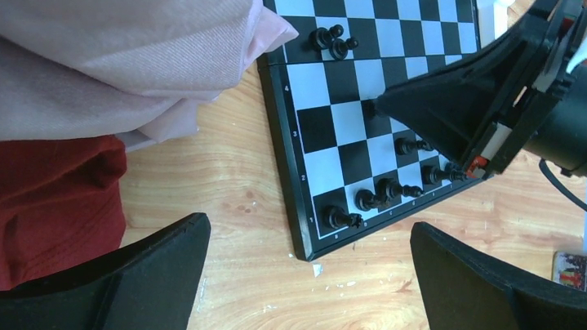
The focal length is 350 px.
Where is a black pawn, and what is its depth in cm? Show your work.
Position in the image: (322, 38)
Opposite edges: (310, 41), (342, 35)
Size in the image = √((342 - 310)² + (41 - 35)²) = 33 px
Real size ≈ 2.4 cm
Depth = focal length × real size / size in the image = 350 × 2.4 / 33 = 25.5 cm
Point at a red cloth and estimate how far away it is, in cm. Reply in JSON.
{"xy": [52, 226], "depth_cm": 15.5}
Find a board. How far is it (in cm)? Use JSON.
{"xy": [411, 20], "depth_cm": 31.9}
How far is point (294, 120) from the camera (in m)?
0.249
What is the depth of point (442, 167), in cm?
35.2
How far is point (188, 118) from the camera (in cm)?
20.3
